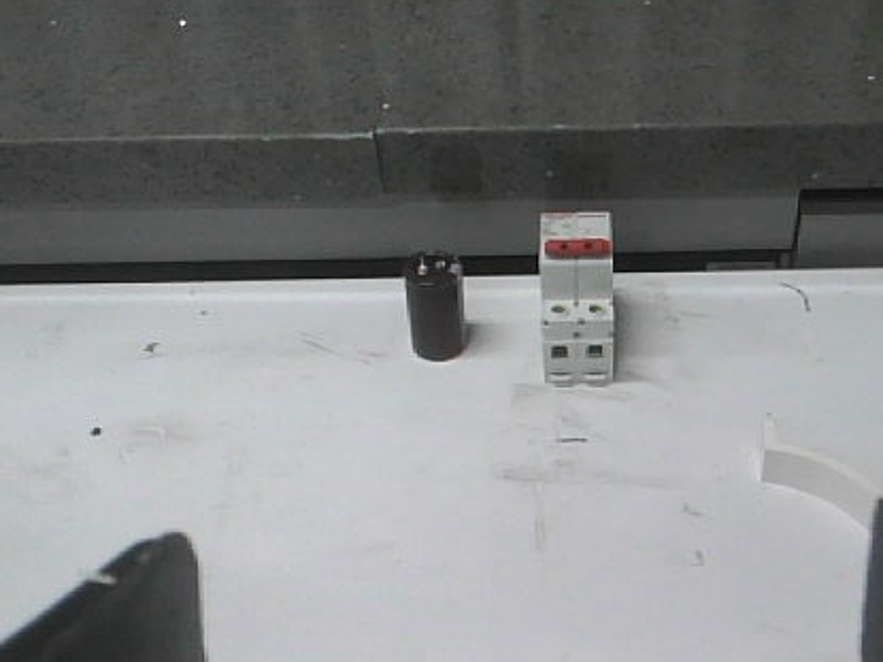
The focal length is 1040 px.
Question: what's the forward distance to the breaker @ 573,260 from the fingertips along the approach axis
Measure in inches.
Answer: ~15 inches

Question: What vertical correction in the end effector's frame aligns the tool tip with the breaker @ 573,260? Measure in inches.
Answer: down 3 inches

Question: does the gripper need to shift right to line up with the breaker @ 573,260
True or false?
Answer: true

